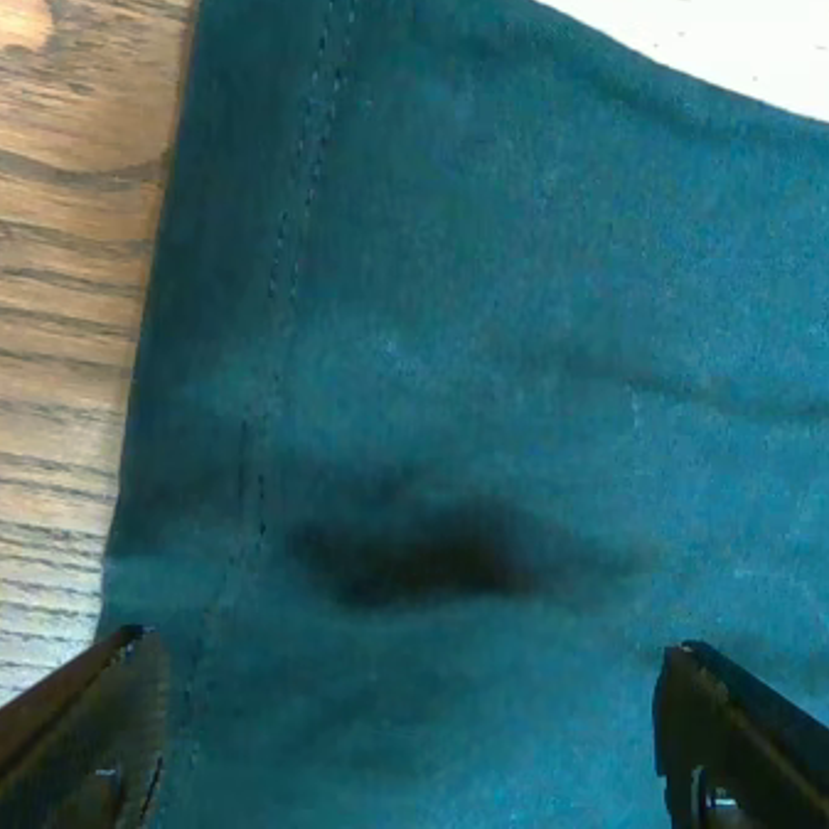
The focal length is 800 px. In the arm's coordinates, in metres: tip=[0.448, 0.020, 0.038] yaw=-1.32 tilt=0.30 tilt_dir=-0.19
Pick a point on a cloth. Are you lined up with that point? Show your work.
Cloth: at (616, 382)
Going straight down, the gripper lands at: (379, 535)
Gap right in the picture ≈ 0.041 m
Gap up in the picture ≈ 0.026 m
Picture right, in the arm's axes = (cos(yaw), sin(yaw)) = (cos(-1.32), sin(-1.32)) = (0.248, -0.969)
Picture up, in the arm's axes = (-sin(yaw), cos(yaw)) = (0.969, 0.248)
Move = gap right × picture right + gap up × picture up = 0.041 × (0.248, -0.969) + 0.026 × (0.969, 0.248) = (0.035, -0.033) m
Target = tip + move = (0.448, 0.020) + (0.035, -0.033) = (0.483, -0.013) m
Length of the move = √(0.035² + (-0.033)²) = 0.048 m
Lined up (within 0.02 m)? 0.048 ≥ 0.02, so no
